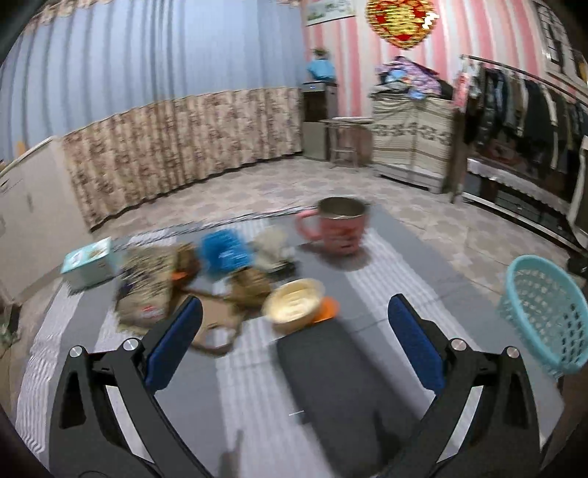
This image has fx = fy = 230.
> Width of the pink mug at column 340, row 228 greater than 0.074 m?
yes
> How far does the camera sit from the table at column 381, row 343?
7.9 in
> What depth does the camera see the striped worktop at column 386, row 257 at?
12.6 in
